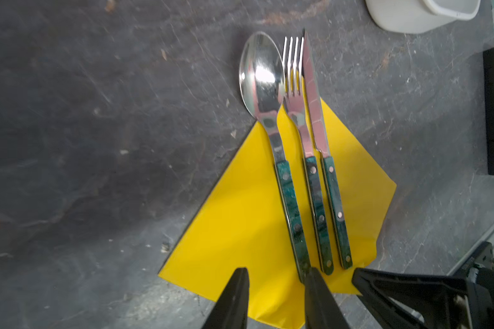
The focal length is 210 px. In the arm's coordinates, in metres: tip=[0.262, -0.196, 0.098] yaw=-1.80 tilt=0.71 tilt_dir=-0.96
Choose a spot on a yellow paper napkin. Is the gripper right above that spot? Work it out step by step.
Yellow paper napkin: pixel (240, 227)
Where the gripper would land: (219, 231)
Offset right in the picture ≈ 0.017 m
Offset up in the picture ≈ 0.001 m
Picture right, in the arm's axes = (cos(yaw), sin(yaw)) = (cos(-1.80), sin(-1.80)) = (-0.227, -0.974)
Picture up, in the arm's axes = (-sin(yaw), cos(yaw)) = (0.974, -0.227)
Move = offset right * picture right + offset up * picture up = 0.017 * (-0.227, -0.974) + 0.001 * (0.974, -0.227) = (-0.003, -0.017) m
Goal = tip + move = (0.262, -0.196) + (-0.003, -0.017) = (0.259, -0.213) m
Length of the move = sqrt((-0.003)^2 + (-0.017)^2) = 0.017 m
Lined up (within 0.02 m)? 0.017 < 0.02, so yes
